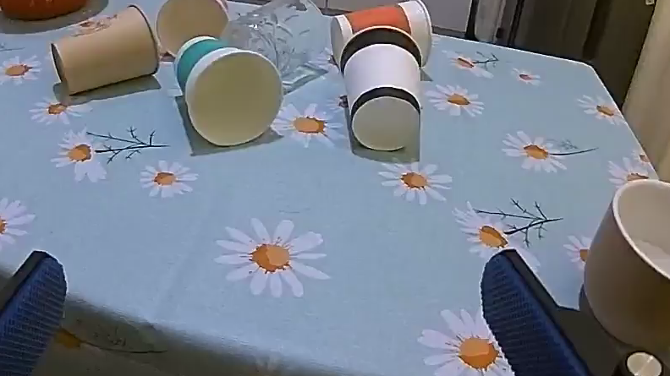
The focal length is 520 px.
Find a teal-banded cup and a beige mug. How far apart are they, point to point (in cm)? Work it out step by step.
Teal-banded cup: at (231, 89), depth ≈ 38.5 cm
Beige mug: at (649, 299), depth ≈ 20.7 cm
Gap across the image ≈ 25.6 cm
Depth gap = 38.5 - 20.7 = 17.8 cm
Straight-line distance = √(gap across the image² + depth gap²) = √(25.6² + 17.8²) = 31.2 cm
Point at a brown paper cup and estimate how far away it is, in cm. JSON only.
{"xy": [123, 51], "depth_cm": 45.1}
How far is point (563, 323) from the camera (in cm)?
7.5
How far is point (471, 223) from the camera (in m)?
0.335
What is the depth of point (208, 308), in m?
0.266
